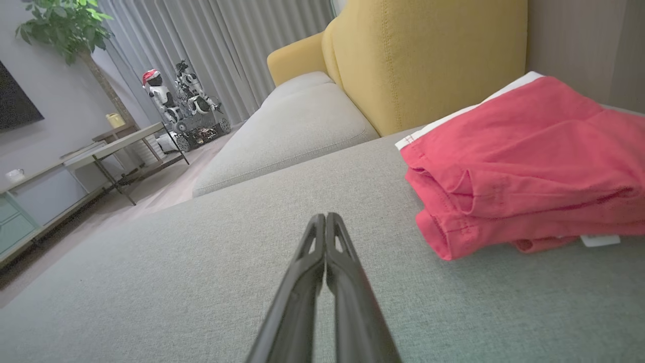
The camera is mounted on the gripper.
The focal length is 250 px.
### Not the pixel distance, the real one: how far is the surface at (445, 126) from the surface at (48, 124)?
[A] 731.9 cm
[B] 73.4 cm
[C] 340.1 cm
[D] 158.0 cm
[C]

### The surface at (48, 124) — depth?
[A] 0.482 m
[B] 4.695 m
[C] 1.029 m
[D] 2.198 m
[D]

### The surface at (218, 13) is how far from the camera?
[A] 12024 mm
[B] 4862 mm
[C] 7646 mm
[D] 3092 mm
[D]

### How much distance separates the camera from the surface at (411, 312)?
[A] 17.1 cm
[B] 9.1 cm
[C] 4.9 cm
[A]

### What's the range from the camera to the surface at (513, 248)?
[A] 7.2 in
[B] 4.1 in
[A]

